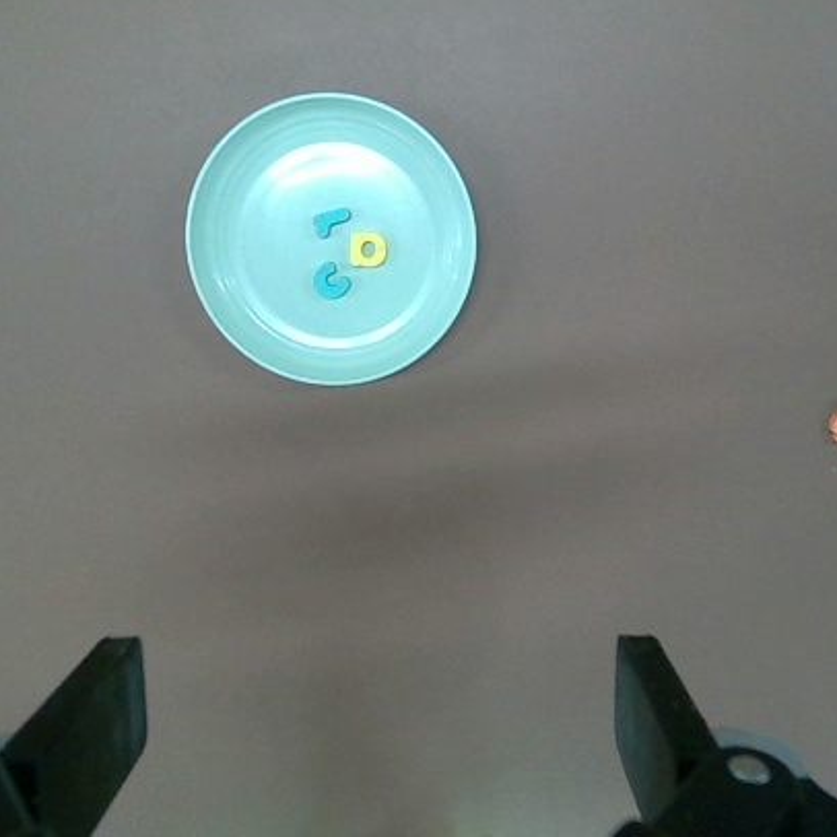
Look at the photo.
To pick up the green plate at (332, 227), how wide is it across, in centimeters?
19.6
